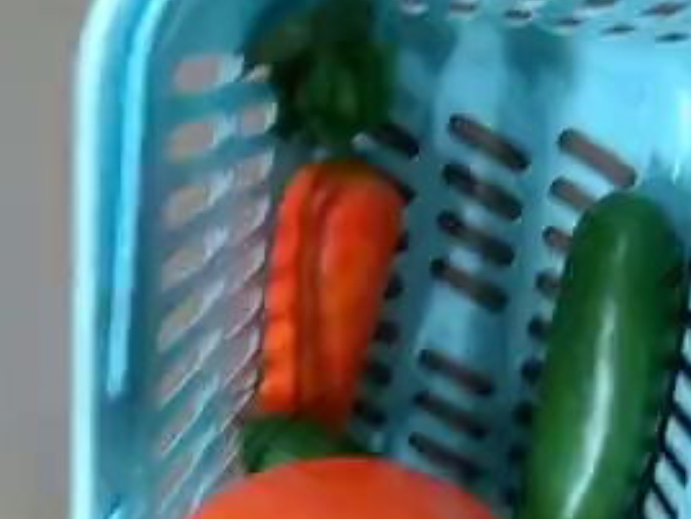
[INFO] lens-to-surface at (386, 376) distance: 395mm
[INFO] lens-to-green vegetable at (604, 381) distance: 344mm
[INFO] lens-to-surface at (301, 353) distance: 357mm
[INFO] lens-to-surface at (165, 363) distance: 271mm
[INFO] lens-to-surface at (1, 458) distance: 420mm
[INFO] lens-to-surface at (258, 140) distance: 340mm
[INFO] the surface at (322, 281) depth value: 346mm
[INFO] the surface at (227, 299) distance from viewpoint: 326mm
